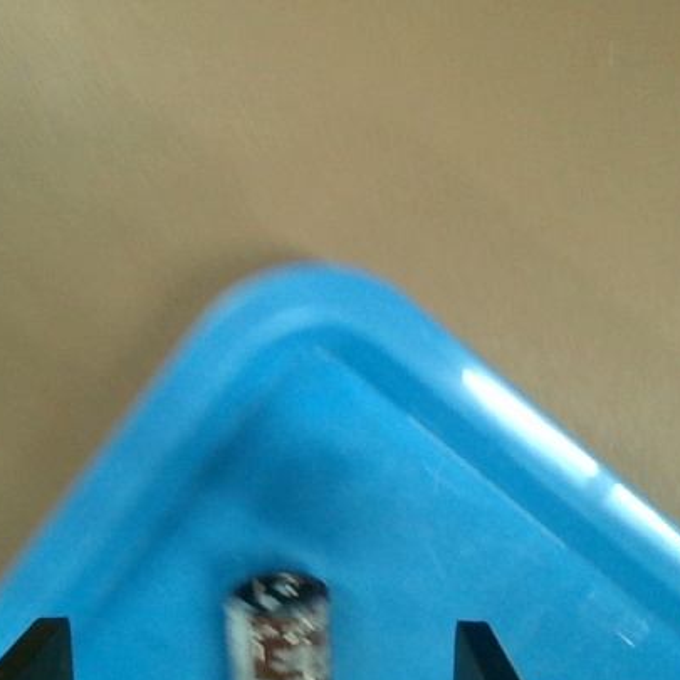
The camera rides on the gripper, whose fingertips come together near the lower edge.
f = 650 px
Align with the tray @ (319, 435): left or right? Right.
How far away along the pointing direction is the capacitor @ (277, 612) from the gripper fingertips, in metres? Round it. 0.02 m.
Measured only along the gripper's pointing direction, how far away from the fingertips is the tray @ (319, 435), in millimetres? 36 mm.
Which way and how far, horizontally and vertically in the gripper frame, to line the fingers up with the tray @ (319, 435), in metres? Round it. Right 0.01 m; up 0.05 m.
